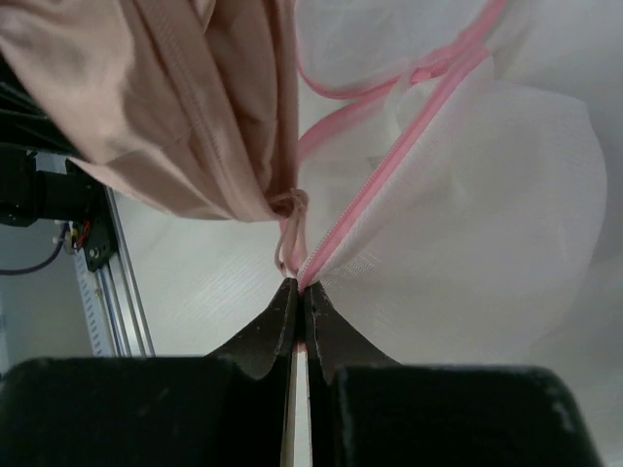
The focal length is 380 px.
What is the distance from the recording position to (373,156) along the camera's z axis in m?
0.263

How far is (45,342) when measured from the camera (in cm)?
61.2

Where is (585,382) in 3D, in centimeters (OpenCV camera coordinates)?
(13.5, 7.2, 18.5)

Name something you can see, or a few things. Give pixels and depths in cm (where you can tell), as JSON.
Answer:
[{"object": "white mesh laundry bag", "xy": [487, 224]}, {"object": "bra", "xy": [156, 107], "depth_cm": 14.6}]

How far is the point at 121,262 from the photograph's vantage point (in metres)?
0.480

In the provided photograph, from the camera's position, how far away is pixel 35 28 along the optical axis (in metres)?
0.140

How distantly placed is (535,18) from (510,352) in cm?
18.3

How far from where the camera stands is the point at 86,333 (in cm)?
52.3

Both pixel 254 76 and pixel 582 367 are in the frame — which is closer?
pixel 254 76

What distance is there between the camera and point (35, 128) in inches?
6.79

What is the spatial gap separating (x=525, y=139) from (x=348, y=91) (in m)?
0.127

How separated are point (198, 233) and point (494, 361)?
285 mm

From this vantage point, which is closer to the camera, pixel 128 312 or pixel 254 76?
pixel 254 76

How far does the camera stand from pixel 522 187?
203mm

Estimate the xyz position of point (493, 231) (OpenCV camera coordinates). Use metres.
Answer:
(0.101, -0.003, 0.211)

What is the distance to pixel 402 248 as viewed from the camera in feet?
0.787

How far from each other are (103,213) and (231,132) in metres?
0.419

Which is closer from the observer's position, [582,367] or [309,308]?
[309,308]
